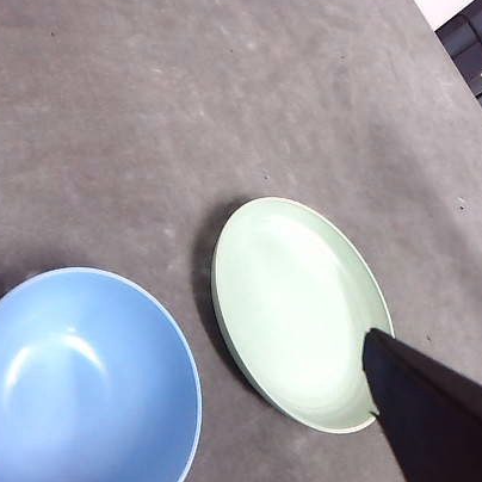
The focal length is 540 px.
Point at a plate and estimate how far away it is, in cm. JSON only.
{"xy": [302, 309], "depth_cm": 47.2}
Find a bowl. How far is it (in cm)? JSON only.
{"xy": [79, 387], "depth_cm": 33.5}
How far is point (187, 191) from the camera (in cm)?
46.7
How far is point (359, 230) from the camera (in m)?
0.583
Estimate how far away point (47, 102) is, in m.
0.426
